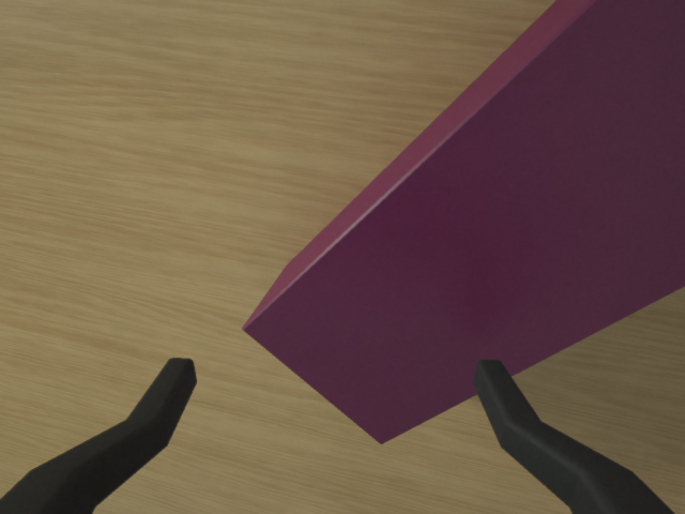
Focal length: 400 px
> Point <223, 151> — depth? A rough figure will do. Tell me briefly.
Point <223, 151> has a depth from the camera of 7 inches.
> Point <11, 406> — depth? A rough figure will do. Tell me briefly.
Point <11, 406> has a depth from the camera of 13 inches.
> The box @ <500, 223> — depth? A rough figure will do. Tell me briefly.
The box @ <500, 223> has a depth from the camera of 5 inches.
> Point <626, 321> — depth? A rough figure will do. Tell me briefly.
Point <626, 321> has a depth from the camera of 7 inches.
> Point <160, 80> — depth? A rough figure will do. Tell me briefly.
Point <160, 80> has a depth from the camera of 7 inches.
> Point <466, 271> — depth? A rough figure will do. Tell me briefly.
Point <466, 271> has a depth from the camera of 5 inches.
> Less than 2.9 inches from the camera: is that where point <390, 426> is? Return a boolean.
false
